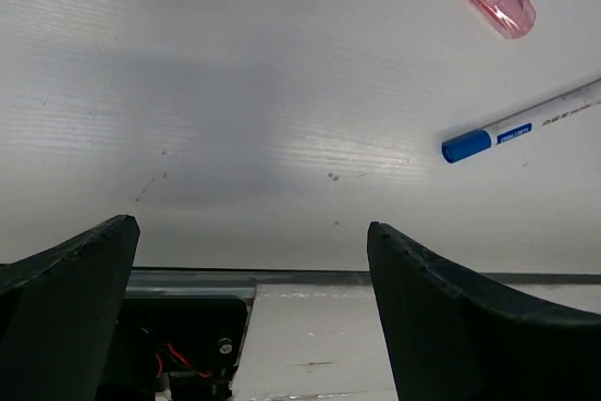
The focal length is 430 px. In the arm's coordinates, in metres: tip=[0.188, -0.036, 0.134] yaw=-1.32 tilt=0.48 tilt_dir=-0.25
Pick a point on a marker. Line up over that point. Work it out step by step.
Marker: pixel (599, 92)
Spot straight below the gripper: (206, 116)
Gap right in the picture ~ 0.285 m
Gap up in the picture ~ 0.002 m
Picture right, in the arm's axes = (cos(yaw), sin(yaw)) = (cos(-1.32), sin(-1.32)) = (0.248, -0.969)
Picture up, in the arm's axes = (-sin(yaw), cos(yaw)) = (0.969, 0.248)
Move = gap right * picture right + gap up * picture up = 0.285 * (0.248, -0.969) + 0.002 * (0.969, 0.248) = (0.073, -0.276) m
New position = tip + move = (0.188, -0.036) + (0.073, -0.276) = (0.261, -0.312) m
Distance to move = sqrt(0.073**2 + (-0.276)**2) = 0.285 m
Lined up to begin with (within 0.02 m)? 0.285 >= 0.02, so no
